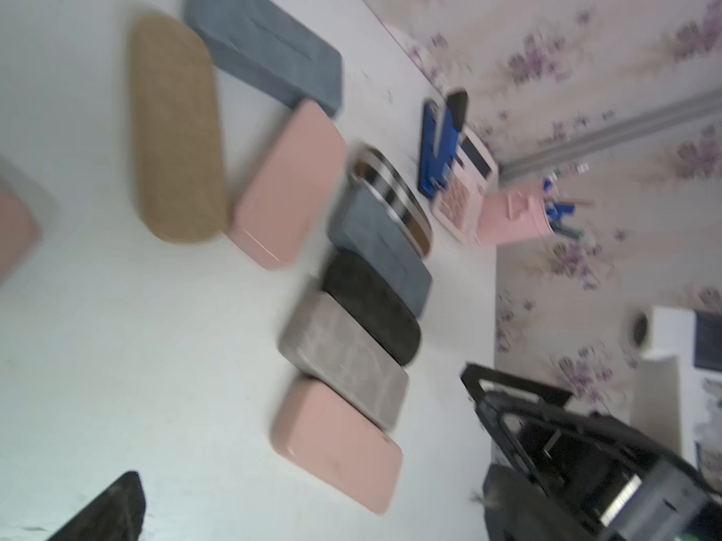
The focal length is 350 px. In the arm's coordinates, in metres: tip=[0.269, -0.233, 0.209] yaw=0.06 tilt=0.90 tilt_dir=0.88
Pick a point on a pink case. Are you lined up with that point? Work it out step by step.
Pink case: pixel (326, 438)
Going straight down, the gripper lands at: (136, 397)
Error right in the picture ≈ 0.157 m
Error up in the picture ≈ -0.047 m
Picture right, in the arm's axes = (cos(yaw), sin(yaw)) = (cos(0.06), sin(0.06)) = (0.998, 0.060)
Picture up, in the arm's axes = (-sin(yaw), cos(yaw)) = (-0.060, 0.998)
Move = error right * picture right + error up * picture up = 0.157 * (0.998, 0.060) + (-0.047) * (-0.060, 0.998) = (0.160, -0.037) m
Target = tip + move = (0.269, -0.233) + (0.160, -0.037) = (0.429, -0.270) m
Length of the move = sqrt(0.160^2 + (-0.037)^2) = 0.164 m
Lined up (within 0.02 m)? 0.164 >= 0.02, so no
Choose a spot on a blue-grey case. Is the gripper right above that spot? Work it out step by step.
Blue-grey case: pixel (261, 44)
Going straight down, the gripper lands at: (136, 397)
Error right in the picture ≈ 0.073 m
Error up in the picture ≈ 0.281 m
Picture right, in the arm's axes = (cos(yaw), sin(yaw)) = (cos(0.06), sin(0.06)) = (0.998, 0.060)
Picture up, in the arm's axes = (-sin(yaw), cos(yaw)) = (-0.060, 0.998)
Move = error right * picture right + error up * picture up = 0.073 * (0.998, 0.060) + 0.281 * (-0.060, 0.998) = (0.056, 0.285) m
Target = tip + move = (0.269, -0.233) + (0.056, 0.285) = (0.325, 0.052) m
Length of the move = sqrt(0.056^2 + 0.285^2) = 0.290 m
Lined up (within 0.02 m)? 0.290 >= 0.02, so no
